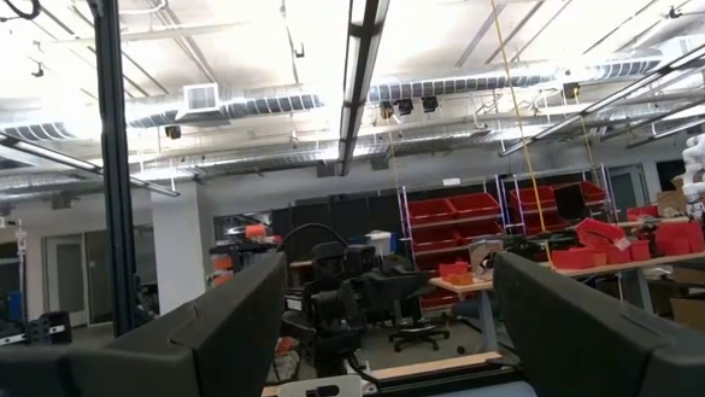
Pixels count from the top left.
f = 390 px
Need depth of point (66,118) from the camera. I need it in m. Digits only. 3.7
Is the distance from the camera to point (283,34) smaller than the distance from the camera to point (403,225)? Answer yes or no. yes
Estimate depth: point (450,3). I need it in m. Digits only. 3.1
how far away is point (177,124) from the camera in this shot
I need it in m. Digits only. 4.2
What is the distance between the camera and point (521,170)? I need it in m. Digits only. 5.0
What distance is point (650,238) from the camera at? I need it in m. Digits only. 2.5
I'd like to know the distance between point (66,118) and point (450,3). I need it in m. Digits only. 3.6
